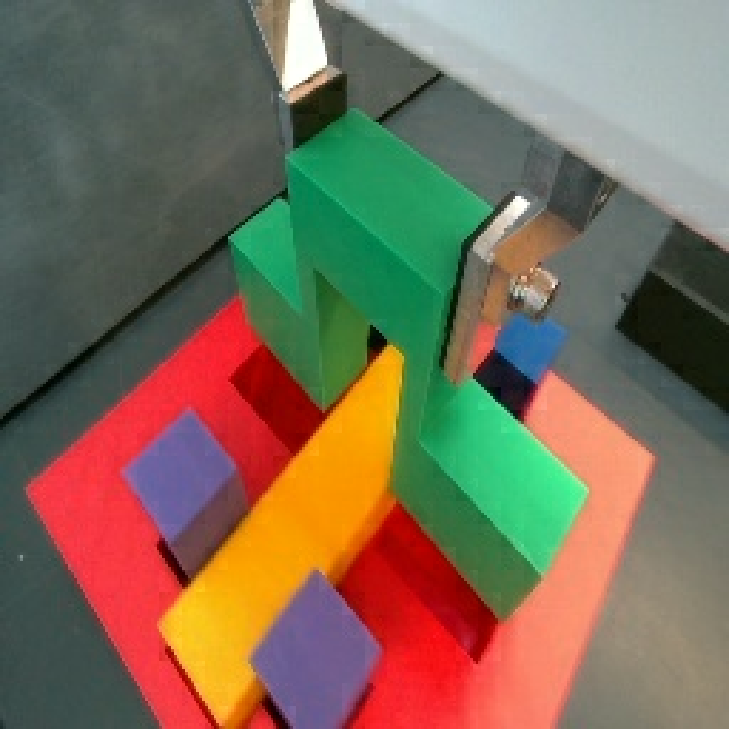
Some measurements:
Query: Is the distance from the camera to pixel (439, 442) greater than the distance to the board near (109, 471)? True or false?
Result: False
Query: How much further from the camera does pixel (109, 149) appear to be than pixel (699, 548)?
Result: 4.3 centimeters
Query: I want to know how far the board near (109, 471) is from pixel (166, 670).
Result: 8.1 centimeters
